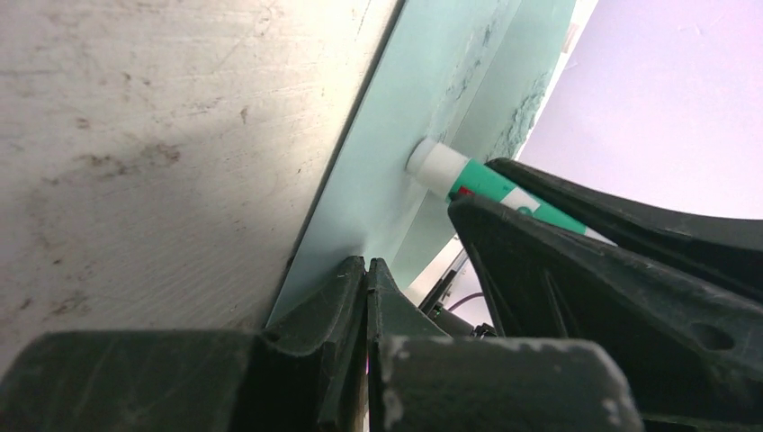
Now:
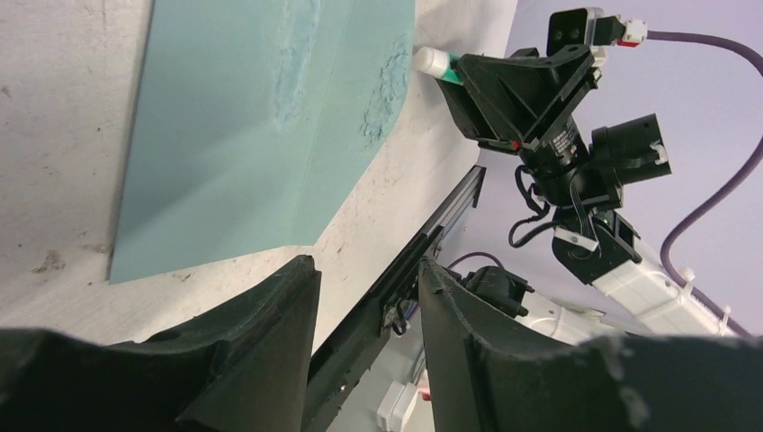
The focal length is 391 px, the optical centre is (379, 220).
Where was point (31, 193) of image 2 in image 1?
[210, 256]
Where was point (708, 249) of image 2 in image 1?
hidden
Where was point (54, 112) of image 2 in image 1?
[273, 145]
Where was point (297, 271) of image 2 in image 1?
on the gripper
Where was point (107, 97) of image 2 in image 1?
[321, 129]
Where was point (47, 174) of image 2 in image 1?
[234, 229]
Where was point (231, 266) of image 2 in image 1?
hidden
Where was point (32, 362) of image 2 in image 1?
on the gripper
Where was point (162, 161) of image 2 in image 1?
[329, 211]
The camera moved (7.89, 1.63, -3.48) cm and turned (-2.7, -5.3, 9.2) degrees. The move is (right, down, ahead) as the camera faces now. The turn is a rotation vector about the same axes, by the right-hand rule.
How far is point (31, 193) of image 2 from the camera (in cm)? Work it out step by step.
Match in image 1: (210, 256)
Lens distortion: small
With the camera's turn undone = (210, 256) rotated by (2.7, 5.3, -9.2) degrees = (258, 259)
Disparity in x = 258 - 31 = 227 px
Pixels from centre = 258 - 379 = -121 px
Depth = (focal length × move right - pixels from centre × move ahead) / disparity = (391 × 7.89 - (-121) × (-3.48)) / 227 = (3084.99 - 421.08) / 227 = 2663.91 / 227 = 11.7 cm
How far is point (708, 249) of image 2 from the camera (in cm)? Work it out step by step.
Match in image 1: hidden, so can't triangulate
Depth by eye ≈ 67.0 cm
